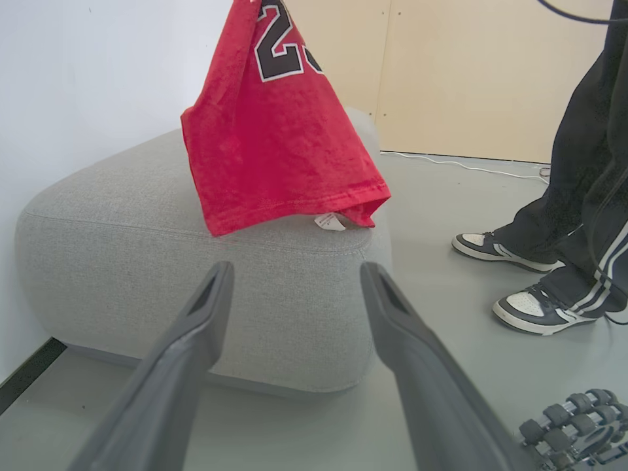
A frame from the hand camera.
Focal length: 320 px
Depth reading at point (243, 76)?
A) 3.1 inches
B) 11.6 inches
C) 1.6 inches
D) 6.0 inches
B
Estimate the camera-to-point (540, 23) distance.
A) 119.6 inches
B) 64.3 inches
B
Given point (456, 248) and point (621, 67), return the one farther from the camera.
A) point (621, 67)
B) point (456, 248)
B
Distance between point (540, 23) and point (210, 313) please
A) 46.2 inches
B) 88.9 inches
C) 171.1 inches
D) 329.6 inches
B
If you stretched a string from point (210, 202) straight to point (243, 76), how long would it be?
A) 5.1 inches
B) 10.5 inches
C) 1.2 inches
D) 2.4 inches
A
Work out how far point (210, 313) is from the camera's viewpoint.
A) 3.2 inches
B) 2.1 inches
A
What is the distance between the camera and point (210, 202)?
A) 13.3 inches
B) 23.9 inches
A
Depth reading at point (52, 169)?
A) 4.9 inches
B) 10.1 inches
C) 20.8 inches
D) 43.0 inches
C
